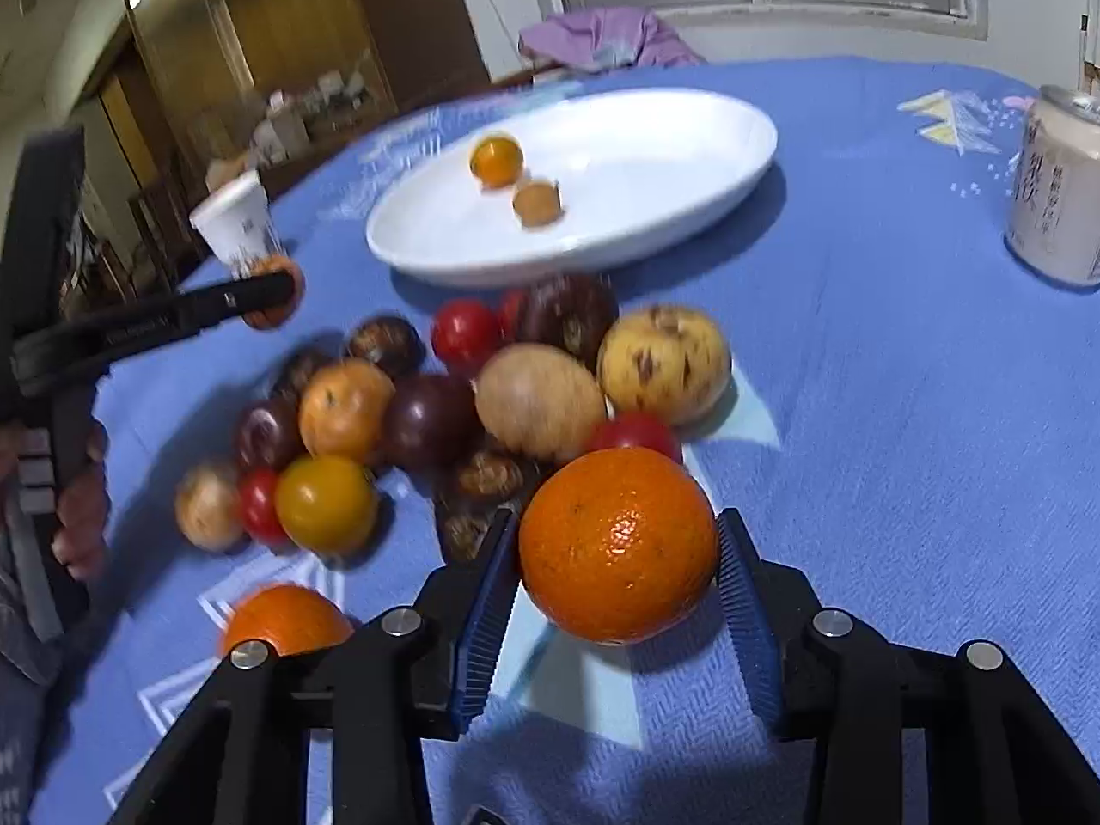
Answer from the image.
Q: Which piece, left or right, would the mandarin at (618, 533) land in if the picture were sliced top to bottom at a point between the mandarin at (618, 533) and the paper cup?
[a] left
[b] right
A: b
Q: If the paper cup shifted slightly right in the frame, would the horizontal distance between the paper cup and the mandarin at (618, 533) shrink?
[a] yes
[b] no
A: a
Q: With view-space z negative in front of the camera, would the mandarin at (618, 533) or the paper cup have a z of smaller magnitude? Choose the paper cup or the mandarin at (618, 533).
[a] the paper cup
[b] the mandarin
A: b
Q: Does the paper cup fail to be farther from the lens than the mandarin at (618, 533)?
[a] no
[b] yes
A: a
